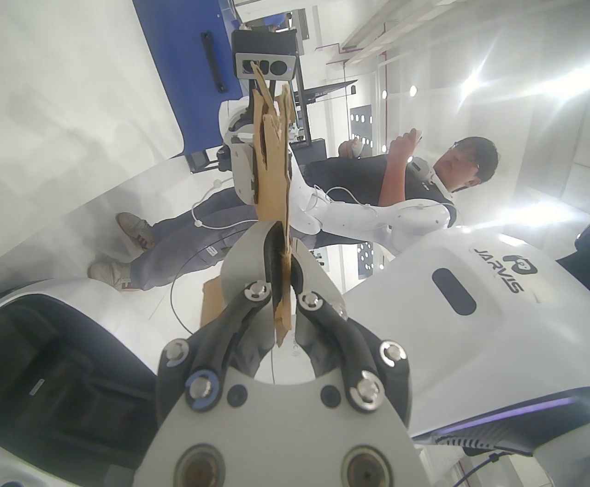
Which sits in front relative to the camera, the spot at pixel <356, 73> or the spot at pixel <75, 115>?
the spot at pixel <75, 115>

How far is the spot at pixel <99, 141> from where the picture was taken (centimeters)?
32.7 cm

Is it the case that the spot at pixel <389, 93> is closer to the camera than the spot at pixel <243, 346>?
no

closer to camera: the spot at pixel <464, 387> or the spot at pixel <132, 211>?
the spot at pixel <464, 387>

